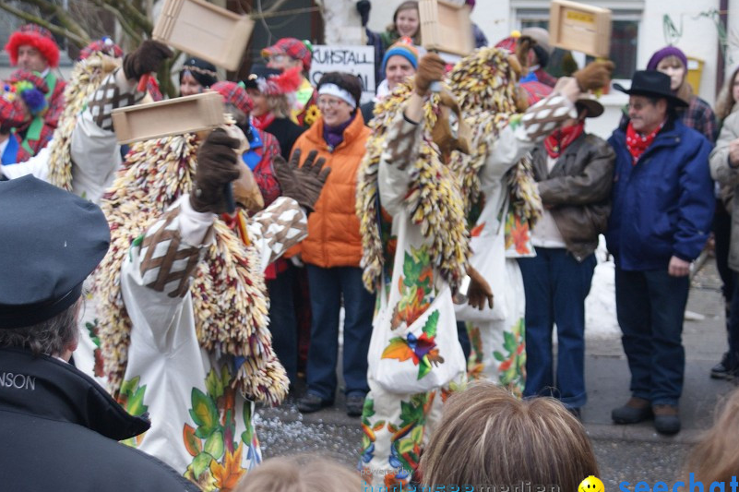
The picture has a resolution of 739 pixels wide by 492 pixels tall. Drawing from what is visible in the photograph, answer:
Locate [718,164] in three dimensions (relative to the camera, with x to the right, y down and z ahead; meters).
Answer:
(1.95, -0.45, 5.30)

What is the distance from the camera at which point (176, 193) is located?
129 inches

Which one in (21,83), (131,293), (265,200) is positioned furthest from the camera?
(21,83)

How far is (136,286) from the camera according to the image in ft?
10.0

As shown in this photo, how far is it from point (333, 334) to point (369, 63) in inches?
93.4

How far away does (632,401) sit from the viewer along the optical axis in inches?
222

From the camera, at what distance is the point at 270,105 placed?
20.9ft

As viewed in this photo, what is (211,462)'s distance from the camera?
331 cm

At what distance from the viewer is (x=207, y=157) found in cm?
288

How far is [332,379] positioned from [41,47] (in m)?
3.24

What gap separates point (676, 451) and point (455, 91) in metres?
2.32

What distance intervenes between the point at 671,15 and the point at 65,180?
8.35m

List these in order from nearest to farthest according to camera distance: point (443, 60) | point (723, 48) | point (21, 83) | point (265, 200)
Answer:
1. point (443, 60)
2. point (265, 200)
3. point (21, 83)
4. point (723, 48)

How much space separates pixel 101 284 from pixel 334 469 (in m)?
1.86

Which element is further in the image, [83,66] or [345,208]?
[345,208]

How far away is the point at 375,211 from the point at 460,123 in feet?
1.83

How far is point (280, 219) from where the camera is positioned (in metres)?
3.97

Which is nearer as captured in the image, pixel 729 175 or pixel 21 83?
pixel 729 175

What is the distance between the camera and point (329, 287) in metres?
5.93

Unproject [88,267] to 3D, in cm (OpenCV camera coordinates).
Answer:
(-51, 4, 172)

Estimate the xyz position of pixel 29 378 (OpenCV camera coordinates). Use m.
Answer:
(-0.59, 0.23, 1.67)

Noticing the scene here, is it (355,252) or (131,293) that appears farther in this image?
(355,252)

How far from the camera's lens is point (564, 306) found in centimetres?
555
